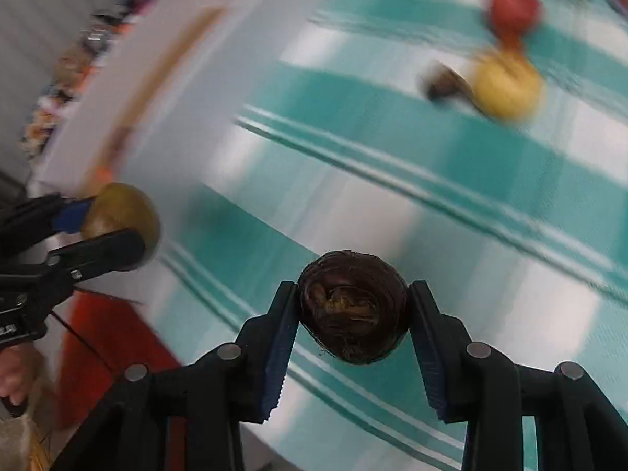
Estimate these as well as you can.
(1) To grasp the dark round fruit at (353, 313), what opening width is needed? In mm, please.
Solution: 38 mm
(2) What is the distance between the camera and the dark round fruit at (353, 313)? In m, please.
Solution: 0.107 m
